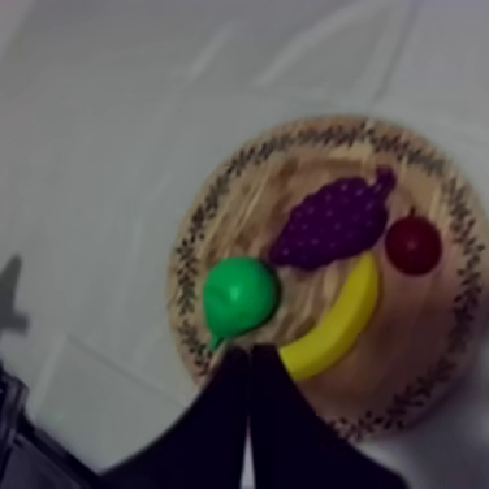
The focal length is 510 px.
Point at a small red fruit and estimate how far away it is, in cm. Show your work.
Location: (415, 243)
Edges: (392, 224), (435, 267)
Size in pixels = √((435 - 392)² + (267 - 224)²) = 61 px
Physical size ≈ 4.9 cm
Depth = focal length · physical size / size in pixels = 510 · 4.9 / 61 = 41.0 cm
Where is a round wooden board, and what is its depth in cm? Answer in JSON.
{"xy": [441, 379], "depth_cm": 38.1}
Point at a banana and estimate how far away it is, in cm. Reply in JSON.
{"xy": [333, 325], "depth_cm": 40.2}
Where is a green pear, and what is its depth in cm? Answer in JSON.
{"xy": [239, 298], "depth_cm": 42.9}
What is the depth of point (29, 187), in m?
0.662
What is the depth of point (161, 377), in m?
0.495
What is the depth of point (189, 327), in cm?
48.6
